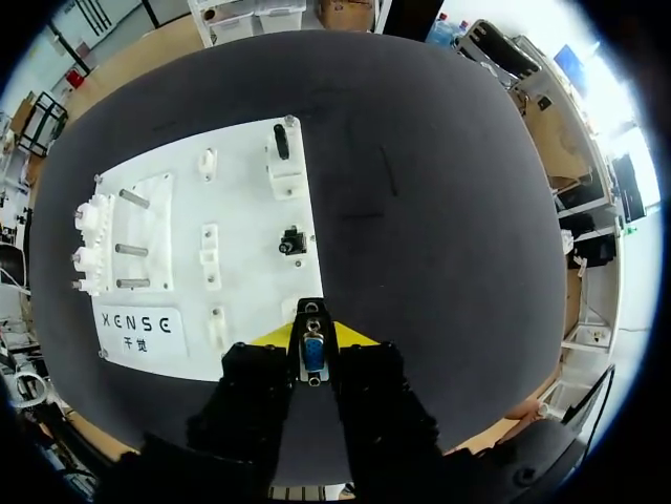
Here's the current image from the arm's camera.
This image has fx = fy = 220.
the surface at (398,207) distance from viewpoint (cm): 20.6
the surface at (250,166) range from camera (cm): 19.2
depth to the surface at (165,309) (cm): 16.8
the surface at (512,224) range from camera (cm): 21.8
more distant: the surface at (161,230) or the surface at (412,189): surface at (412,189)
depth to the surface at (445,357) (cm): 19.1
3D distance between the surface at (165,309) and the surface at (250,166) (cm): 16.1
